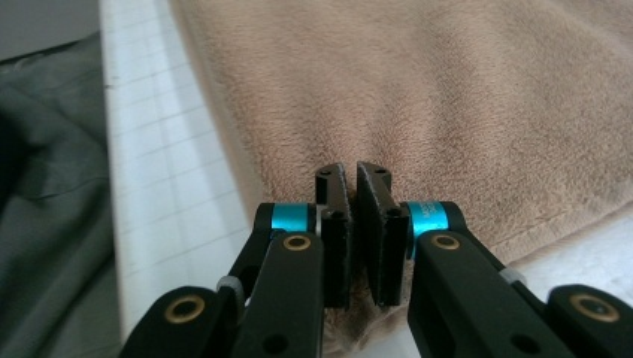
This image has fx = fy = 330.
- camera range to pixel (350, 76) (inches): 6.5
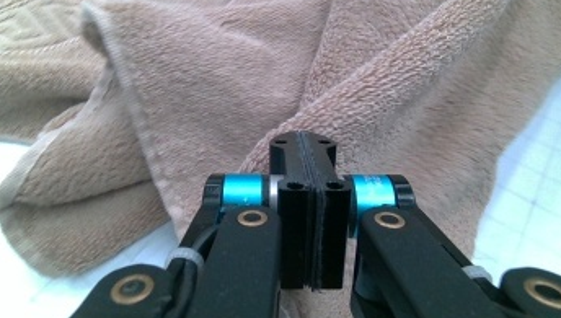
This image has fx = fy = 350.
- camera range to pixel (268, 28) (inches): 7.2
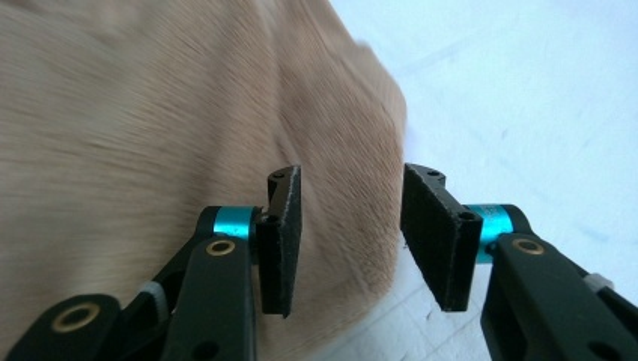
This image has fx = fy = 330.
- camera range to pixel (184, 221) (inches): 4.9
